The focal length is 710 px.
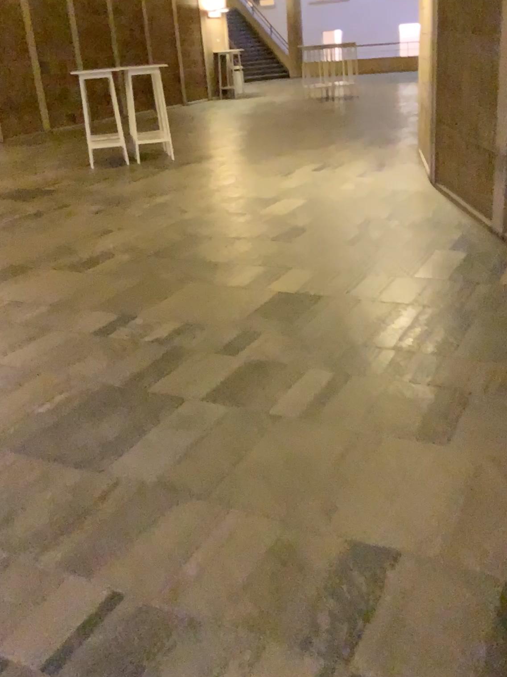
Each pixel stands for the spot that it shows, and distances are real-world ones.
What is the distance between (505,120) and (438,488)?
124 inches

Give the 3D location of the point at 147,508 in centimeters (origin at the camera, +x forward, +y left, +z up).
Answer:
(237, 35, -56)

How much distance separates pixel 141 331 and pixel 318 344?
99 cm

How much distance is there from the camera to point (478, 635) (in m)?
1.77

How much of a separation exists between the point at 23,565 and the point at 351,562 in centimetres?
98

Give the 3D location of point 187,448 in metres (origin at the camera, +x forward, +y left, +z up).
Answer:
(2.71, 0.25, -0.42)

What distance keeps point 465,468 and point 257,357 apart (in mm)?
1255

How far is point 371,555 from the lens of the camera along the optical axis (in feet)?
6.81

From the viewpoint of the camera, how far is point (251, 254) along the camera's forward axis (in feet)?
16.2

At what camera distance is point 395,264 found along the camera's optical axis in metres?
4.54

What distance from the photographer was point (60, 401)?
315 cm

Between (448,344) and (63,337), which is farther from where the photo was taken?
(63,337)

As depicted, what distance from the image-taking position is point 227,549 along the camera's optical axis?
216 centimetres

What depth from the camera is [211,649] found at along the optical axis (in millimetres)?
1804

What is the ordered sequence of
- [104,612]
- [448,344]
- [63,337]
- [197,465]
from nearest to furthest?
[104,612] < [197,465] < [448,344] < [63,337]

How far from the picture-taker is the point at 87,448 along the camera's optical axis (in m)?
2.76

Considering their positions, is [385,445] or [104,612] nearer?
[104,612]

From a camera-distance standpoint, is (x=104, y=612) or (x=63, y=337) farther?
(x=63, y=337)

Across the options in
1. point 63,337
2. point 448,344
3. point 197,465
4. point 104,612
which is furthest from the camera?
point 63,337

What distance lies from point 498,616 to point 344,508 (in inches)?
23.6

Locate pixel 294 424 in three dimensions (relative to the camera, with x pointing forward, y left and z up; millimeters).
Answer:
(2818, -164, -343)

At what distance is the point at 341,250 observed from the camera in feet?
15.9

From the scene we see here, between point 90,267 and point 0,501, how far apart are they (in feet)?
8.89
